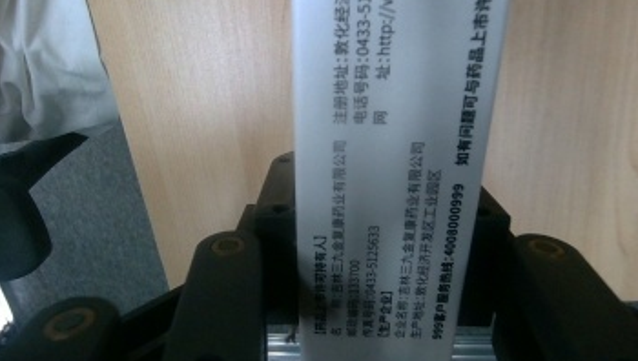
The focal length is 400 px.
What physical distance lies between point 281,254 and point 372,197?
25mm

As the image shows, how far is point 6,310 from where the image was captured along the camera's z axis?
1.152 meters

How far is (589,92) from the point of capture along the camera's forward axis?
24.2 centimetres

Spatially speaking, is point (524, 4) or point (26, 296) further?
point (26, 296)

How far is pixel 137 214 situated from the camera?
1.032 metres

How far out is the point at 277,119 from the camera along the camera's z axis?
0.262 metres

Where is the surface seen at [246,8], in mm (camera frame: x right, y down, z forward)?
(-43, -104, 236)

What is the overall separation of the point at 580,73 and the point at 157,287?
1.147 metres

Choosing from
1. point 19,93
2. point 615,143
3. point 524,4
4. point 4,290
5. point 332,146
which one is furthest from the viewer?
point 4,290

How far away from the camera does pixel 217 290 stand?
2.49 inches

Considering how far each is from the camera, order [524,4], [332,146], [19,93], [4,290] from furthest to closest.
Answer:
[4,290]
[19,93]
[524,4]
[332,146]

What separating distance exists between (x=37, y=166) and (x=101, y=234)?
712 millimetres

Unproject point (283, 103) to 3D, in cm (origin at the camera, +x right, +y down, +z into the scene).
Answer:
(-2.3, -5.1, 25.8)

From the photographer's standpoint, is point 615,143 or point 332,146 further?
point 615,143

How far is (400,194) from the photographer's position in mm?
66

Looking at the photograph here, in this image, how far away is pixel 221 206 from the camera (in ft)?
0.957

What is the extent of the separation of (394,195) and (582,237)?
0.285 meters

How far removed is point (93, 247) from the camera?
3.548 ft

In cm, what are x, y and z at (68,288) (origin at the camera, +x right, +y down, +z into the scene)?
(-71.8, 31.0, 114.4)

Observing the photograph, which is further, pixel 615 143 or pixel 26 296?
pixel 26 296

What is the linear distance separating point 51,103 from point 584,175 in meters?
0.416

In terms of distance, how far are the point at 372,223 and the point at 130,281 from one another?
1.220 metres

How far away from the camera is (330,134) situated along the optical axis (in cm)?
6.3
